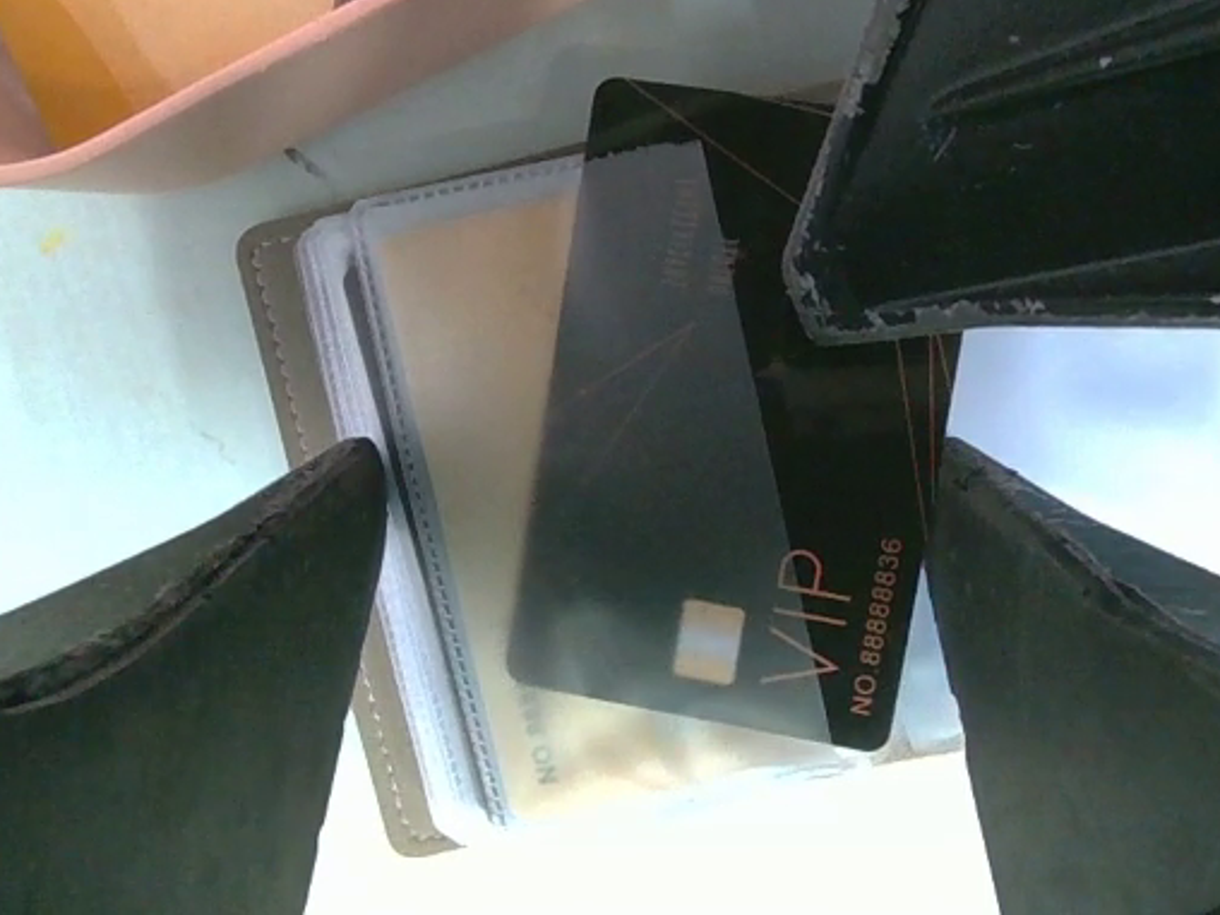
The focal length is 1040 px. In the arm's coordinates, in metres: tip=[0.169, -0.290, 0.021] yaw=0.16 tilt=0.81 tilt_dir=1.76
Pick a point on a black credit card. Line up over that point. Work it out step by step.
Black credit card: pixel (721, 553)
Spot straight below the gripper: (649, 465)
Error right in the picture ≈ 0.010 m
Error up in the picture ≈ -0.012 m
Picture right, in the arm's axes = (cos(yaw), sin(yaw)) = (cos(0.16), sin(0.16)) = (0.987, 0.159)
Picture up, in the arm's axes = (-sin(yaw), cos(yaw)) = (-0.159, 0.987)
Move = error right × picture right + error up × picture up = 0.010 × (0.987, 0.159) + (-0.012) × (-0.159, 0.987) = (0.012, -0.010) m
Target = tip + move = (0.169, -0.290) + (0.012, -0.010) = (0.181, -0.300) m
Distance to move = √(0.012² + (-0.010)²) = 0.016 m
Lined up already (within 0.02 m)? 0.016 < 0.02, so yes
